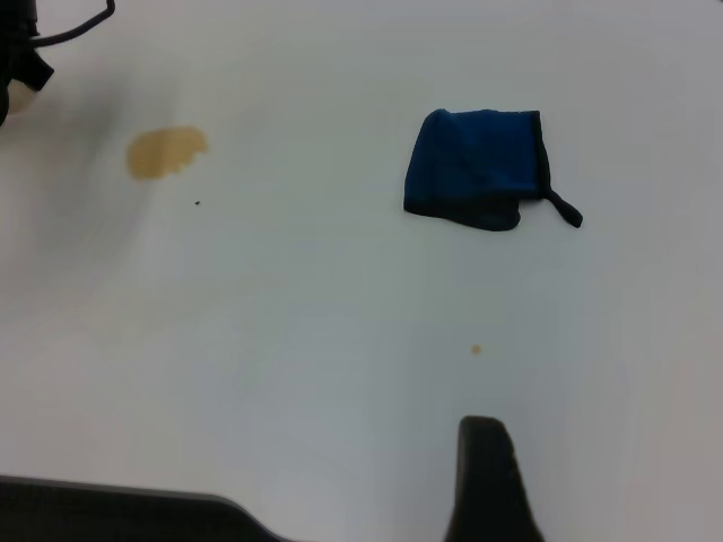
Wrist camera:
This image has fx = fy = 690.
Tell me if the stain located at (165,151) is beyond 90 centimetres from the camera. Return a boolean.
false
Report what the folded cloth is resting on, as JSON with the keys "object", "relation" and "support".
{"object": "folded cloth", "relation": "on", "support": "white surface"}
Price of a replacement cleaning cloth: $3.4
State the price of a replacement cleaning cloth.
$3.4
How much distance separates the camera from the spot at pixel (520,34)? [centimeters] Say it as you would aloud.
seventy-one centimetres
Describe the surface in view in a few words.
A smooth, white, stained surface
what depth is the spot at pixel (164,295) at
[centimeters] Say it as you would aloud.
fifty-four centimetres
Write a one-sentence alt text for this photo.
A dark blue cloth with black edging lies near brownish-yellow spots, with black gripper parts at the bottom of the view.
